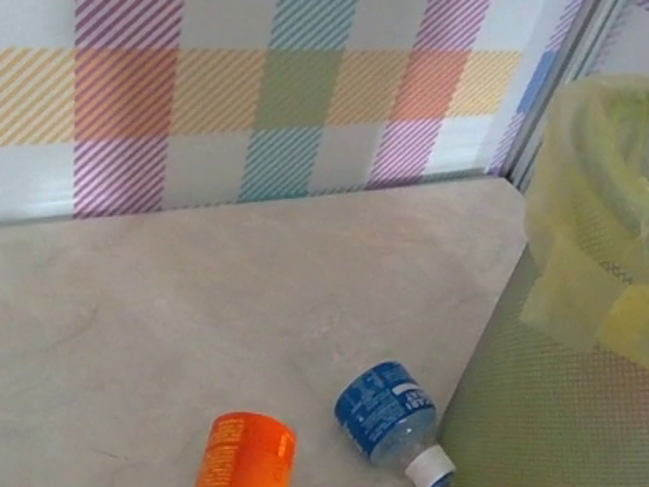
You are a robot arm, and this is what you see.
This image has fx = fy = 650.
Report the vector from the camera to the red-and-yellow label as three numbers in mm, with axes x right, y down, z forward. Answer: (-42, 128, 392)
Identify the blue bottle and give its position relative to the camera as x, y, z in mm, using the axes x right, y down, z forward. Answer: (51, 109, 455)
